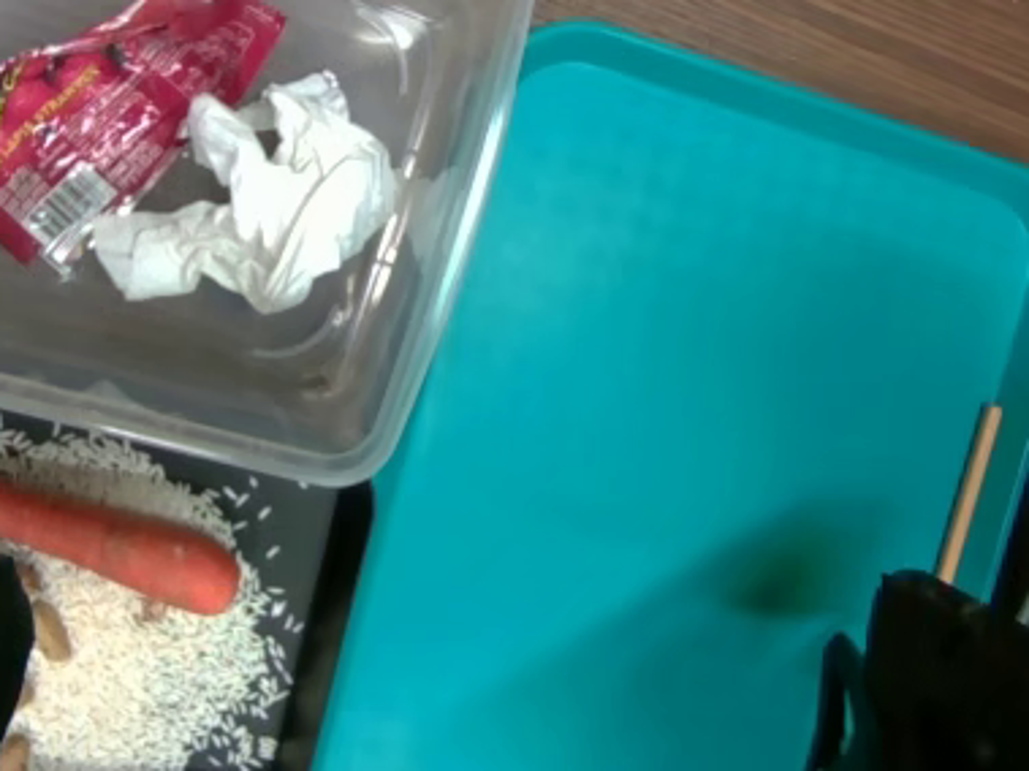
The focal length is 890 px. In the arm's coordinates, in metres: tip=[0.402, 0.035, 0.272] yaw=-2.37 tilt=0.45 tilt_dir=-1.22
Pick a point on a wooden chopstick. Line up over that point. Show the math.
Wooden chopstick: at (995, 411)
Going straight down, the gripper lands at: (320, 337)
Error right in the picture: about 0.319 m
Error up in the picture: about -0.039 m
Picture right, in the arm's axes = (cos(yaw), sin(yaw)) = (cos(-2.37), sin(-2.37)) = (-0.717, -0.697)
Picture up, in the arm's axes = (-sin(yaw), cos(yaw)) = (0.697, -0.717)
Move = error right * picture right + error up * picture up = 0.319 * (-0.717, -0.697) + (-0.039) * (0.697, -0.717) = (-0.256, -0.194) m
Target = tip + move = (0.402, 0.035) + (-0.256, -0.194) = (0.146, -0.159) m
Distance to move = sqrt((-0.256)^2 + (-0.194)^2) = 0.321 m
Lined up to begin with (within 0.02 m)? 0.321 >= 0.02, so no
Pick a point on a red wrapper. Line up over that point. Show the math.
Red wrapper: at (52, 142)
Going straight down, the gripper lands at: (320, 337)
Error right in the picture: about -0.098 m
Error up in the picture: about 0.076 m
Picture right, in the arm's axes = (cos(yaw), sin(yaw)) = (cos(-2.37), sin(-2.37)) = (-0.717, -0.697)
Picture up, in the arm's axes = (-sin(yaw), cos(yaw)) = (0.697, -0.717)
Move = error right * picture right + error up * picture up = -0.098 * (-0.717, -0.697) + 0.076 * (0.697, -0.717) = (0.123, 0.014) m
Target = tip + move = (0.402, 0.035) + (0.123, 0.014) = (0.525, 0.049) m
Distance to move = sqrt(0.123^2 + 0.014^2) = 0.124 m
Lined up to begin with (within 0.02 m)? 0.124 >= 0.02, so no
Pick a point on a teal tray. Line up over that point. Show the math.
Teal tray: at (777, 275)
Going straight down, the gripper lands at: (320, 337)
Error right in the picture: about 0.206 m
Error up in the picture: about 0.025 m
Picture right, in the arm's axes = (cos(yaw), sin(yaw)) = (cos(-2.37), sin(-2.37)) = (-0.717, -0.697)
Picture up, in the arm's axes = (-sin(yaw), cos(yaw)) = (0.697, -0.717)
Move = error right * picture right + error up * picture up = 0.206 * (-0.717, -0.697) + 0.025 * (0.697, -0.717) = (-0.130, -0.162) m
Target = tip + move = (0.402, 0.035) + (-0.130, -0.162) = (0.272, -0.127) m
Distance to move = sqrt((-0.130)^2 + (-0.162)^2) = 0.208 m
Lined up to begin with (within 0.02 m)? 0.208 >= 0.02, so no
